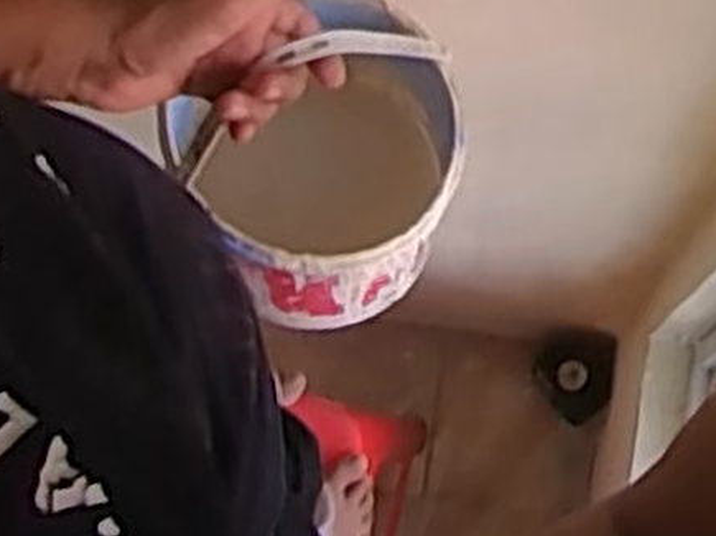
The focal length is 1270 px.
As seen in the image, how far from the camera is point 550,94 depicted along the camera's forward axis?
101.6 cm

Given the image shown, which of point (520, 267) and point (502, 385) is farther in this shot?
point (502, 385)

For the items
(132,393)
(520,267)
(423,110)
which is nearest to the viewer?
(132,393)

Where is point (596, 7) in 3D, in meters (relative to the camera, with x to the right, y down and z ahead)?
(0.166, -0.182, 0.877)

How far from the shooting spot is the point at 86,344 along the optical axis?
39.4 cm

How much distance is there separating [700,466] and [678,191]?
0.895 metres

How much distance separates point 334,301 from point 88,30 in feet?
1.070

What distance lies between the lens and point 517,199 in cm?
127.2

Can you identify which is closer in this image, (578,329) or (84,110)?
(84,110)

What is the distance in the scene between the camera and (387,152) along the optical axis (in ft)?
2.990

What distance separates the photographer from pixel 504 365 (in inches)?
77.96

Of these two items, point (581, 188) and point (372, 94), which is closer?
point (372, 94)

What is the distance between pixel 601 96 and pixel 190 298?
0.576 m

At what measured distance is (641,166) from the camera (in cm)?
114.4

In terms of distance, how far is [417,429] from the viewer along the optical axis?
6.771 ft

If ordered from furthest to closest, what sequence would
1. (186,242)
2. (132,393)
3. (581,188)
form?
(581,188), (186,242), (132,393)

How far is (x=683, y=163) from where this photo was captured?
112.0 cm

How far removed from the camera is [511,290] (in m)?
1.717

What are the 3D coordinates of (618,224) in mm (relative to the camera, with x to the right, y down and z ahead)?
(277, -46, 1340)

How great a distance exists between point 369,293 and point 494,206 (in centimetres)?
47.7

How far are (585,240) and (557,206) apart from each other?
0.508 ft

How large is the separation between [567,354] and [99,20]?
54.72 inches

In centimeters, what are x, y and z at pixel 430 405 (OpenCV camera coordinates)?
(11.8, 22.3, 205.3)
